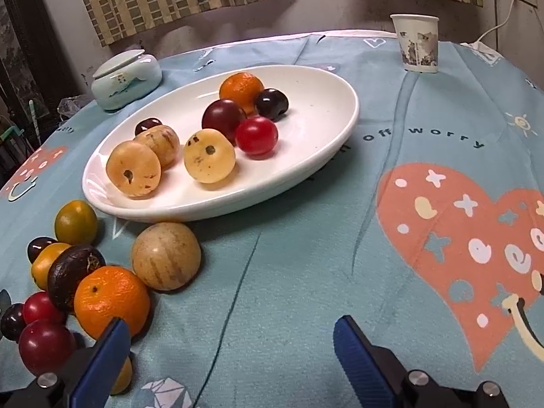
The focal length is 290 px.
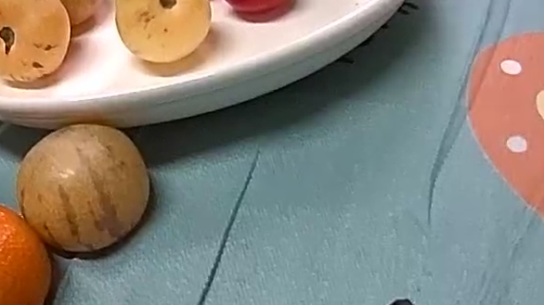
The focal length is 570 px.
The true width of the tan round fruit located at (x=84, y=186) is 0.04 m.
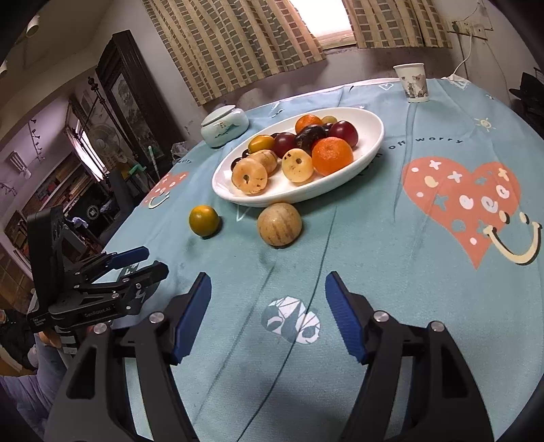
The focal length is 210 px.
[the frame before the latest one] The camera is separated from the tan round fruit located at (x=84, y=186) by 0.16 m.
